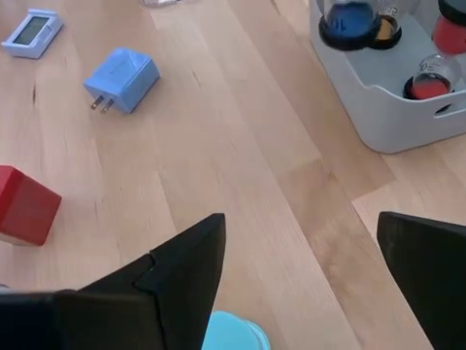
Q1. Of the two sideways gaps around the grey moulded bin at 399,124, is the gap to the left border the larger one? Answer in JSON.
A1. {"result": "yes"}

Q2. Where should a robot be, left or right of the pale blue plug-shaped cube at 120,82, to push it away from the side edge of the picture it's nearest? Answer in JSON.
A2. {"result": "left"}

